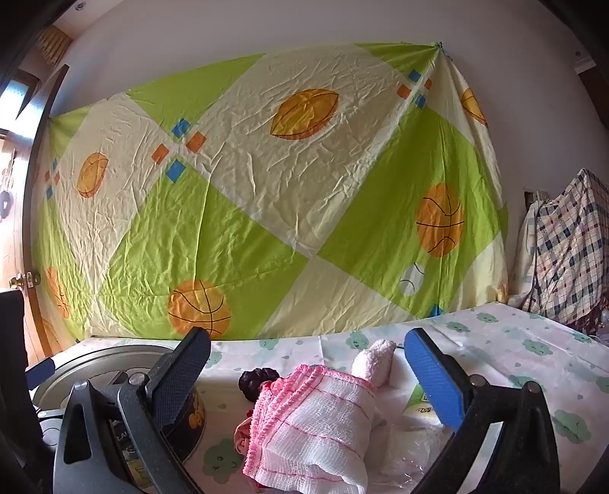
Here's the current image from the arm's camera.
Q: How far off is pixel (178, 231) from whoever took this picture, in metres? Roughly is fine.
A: It's about 0.41 m away.
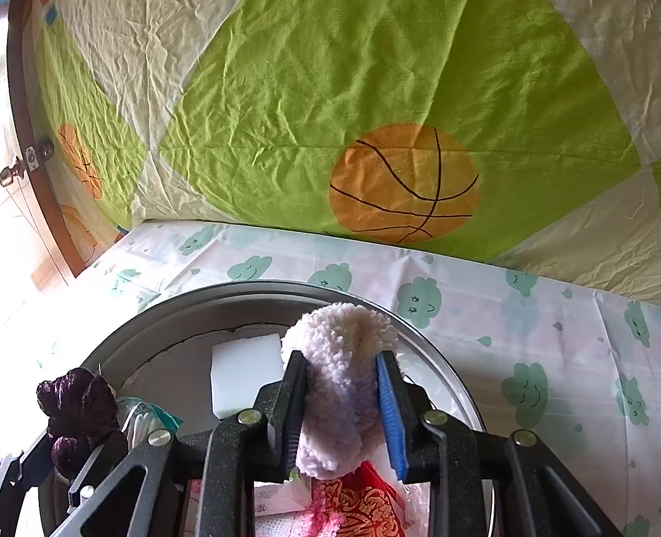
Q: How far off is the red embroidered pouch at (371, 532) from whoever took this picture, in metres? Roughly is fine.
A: It's about 0.10 m away.
